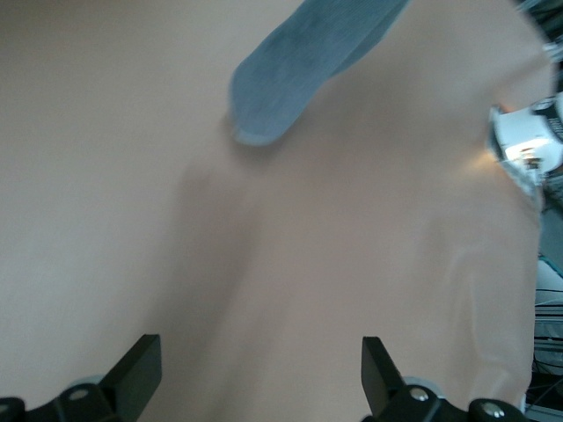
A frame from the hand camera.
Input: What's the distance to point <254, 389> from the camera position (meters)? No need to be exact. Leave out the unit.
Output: 0.35
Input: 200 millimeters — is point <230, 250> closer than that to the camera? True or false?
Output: False.
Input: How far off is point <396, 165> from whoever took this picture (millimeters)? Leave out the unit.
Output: 538
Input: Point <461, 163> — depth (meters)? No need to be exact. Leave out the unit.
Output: 0.63
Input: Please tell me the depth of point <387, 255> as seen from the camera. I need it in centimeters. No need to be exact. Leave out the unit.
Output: 48
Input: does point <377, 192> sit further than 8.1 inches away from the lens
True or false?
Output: True.
